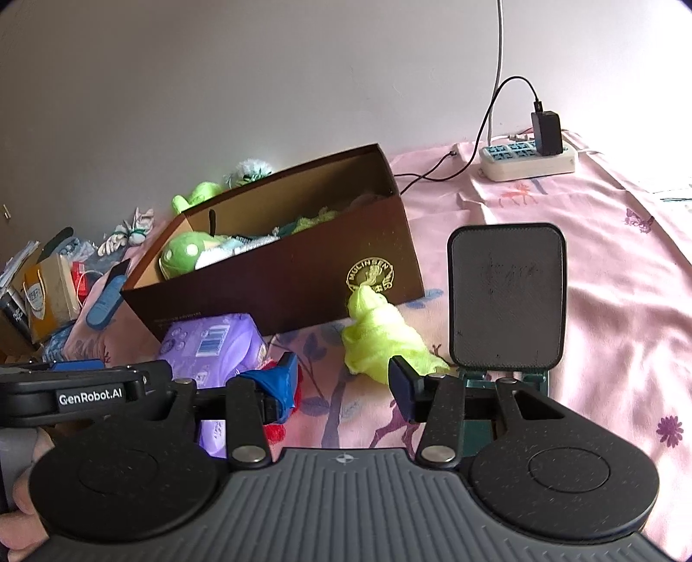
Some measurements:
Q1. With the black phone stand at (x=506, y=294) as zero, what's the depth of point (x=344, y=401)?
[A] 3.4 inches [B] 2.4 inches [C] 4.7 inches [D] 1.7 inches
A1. [A] 3.4 inches

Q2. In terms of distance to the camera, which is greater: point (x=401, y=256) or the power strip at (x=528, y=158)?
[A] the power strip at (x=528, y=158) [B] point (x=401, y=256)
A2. [A] the power strip at (x=528, y=158)

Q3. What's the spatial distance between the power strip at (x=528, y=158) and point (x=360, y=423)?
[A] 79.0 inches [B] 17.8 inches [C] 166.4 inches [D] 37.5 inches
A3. [B] 17.8 inches

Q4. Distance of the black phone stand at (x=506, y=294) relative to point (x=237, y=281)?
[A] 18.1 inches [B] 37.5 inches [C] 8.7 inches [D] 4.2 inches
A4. [C] 8.7 inches

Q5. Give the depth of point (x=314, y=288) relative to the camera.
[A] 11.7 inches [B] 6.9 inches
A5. [A] 11.7 inches

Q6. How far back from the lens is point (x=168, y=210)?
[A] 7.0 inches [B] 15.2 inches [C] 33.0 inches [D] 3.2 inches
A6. [C] 33.0 inches

